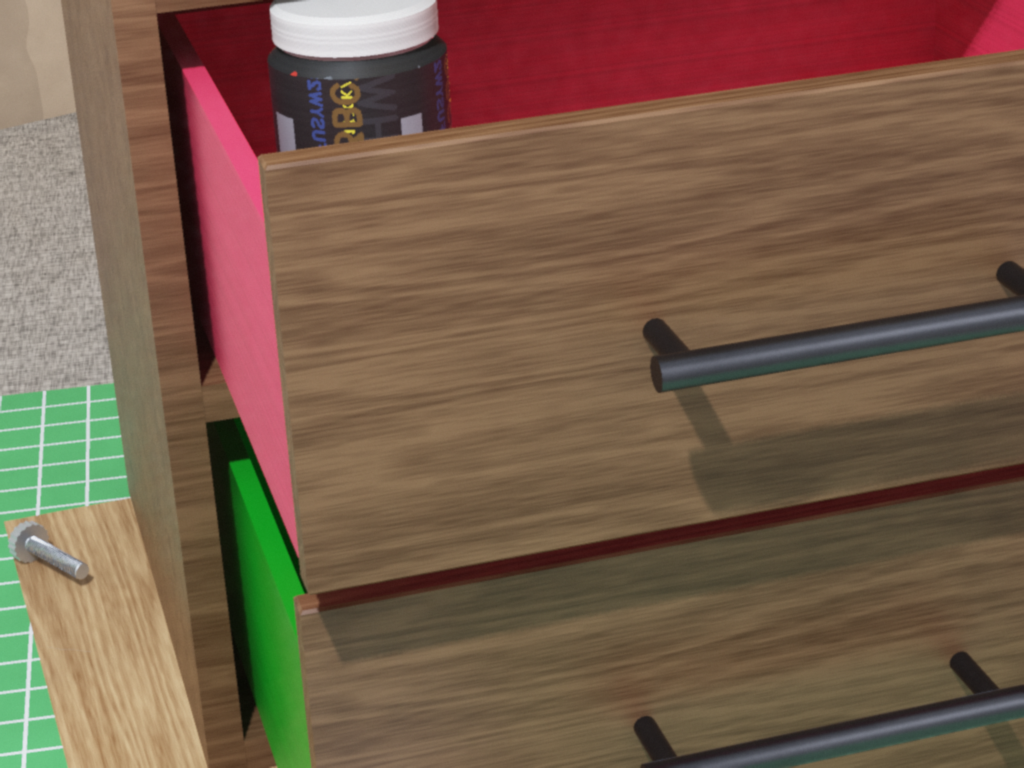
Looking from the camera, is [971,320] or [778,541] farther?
[778,541]

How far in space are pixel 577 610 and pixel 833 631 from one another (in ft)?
0.309

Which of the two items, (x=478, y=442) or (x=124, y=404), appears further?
(x=124, y=404)

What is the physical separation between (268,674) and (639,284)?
261 millimetres

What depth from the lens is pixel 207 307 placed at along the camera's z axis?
848mm

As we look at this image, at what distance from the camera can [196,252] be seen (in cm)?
85.4

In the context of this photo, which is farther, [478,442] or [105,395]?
[105,395]

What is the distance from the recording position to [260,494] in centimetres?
83.7

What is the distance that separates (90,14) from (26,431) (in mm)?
386

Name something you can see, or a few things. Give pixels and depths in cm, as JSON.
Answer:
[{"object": "bolt", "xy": [37, 546], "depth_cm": 104.9}]

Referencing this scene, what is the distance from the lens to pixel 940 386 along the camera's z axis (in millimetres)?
712

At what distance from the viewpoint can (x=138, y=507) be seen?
106.5 cm

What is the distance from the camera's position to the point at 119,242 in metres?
0.903

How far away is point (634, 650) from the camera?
0.747 m

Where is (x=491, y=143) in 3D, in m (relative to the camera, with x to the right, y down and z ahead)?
(-0.006, -0.068, 0.637)

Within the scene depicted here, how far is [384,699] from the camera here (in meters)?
0.727

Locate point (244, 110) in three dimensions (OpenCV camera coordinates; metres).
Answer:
(-0.106, -0.108, 0.890)

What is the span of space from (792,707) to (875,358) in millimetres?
141
